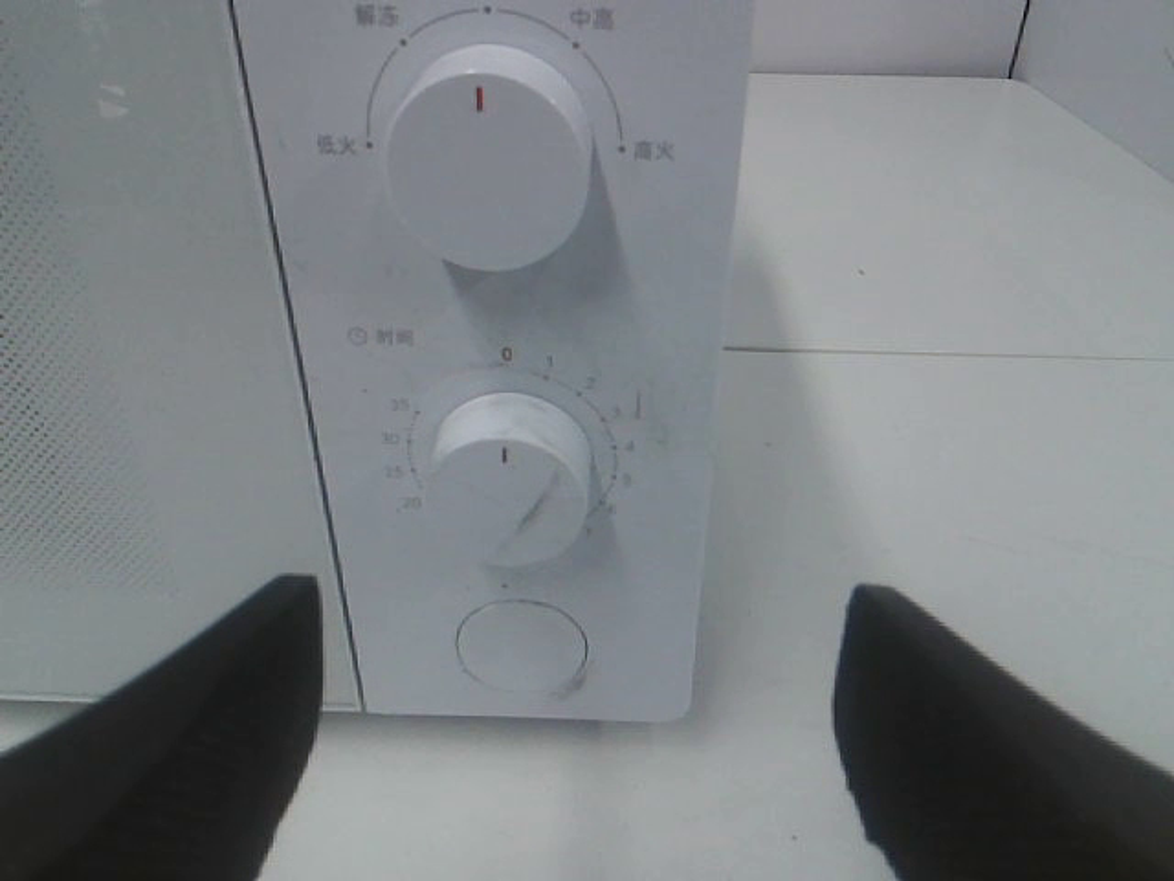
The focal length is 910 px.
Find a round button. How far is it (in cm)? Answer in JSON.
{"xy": [525, 648], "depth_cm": 24.7}
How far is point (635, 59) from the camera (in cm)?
16.6
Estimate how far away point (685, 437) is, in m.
0.210
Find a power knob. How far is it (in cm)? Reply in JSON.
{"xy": [485, 156], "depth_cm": 16.0}
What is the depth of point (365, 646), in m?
0.249
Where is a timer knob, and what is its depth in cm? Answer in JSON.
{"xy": [510, 474], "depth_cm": 19.6}
